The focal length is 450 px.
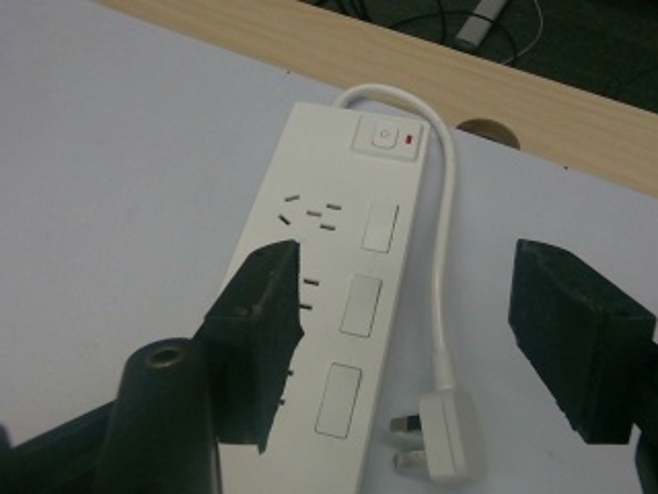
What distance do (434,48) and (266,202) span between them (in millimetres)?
215

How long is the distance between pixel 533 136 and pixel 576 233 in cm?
9.5

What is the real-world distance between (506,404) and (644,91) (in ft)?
4.191

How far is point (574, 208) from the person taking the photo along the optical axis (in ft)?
0.824

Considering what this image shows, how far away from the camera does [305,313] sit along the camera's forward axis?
21.2 cm

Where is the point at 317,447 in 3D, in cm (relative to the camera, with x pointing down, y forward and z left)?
(8.2, 18.4, 0.4)

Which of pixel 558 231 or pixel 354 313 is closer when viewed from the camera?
pixel 354 313

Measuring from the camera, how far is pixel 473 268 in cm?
24.0

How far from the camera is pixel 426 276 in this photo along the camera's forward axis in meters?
0.238

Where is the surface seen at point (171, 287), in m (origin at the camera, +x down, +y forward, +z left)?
(0.022, 0.252, 0.085)

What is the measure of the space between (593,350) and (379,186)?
0.599 feet

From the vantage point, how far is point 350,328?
20.6 centimetres

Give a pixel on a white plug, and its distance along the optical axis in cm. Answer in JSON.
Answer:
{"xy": [439, 437], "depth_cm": 17.4}

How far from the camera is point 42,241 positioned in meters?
0.272

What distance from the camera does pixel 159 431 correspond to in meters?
0.053

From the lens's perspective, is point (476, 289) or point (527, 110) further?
point (527, 110)

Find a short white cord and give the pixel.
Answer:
(441, 256)

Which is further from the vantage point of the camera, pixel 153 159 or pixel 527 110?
pixel 527 110

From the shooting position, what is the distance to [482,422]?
20.5 centimetres
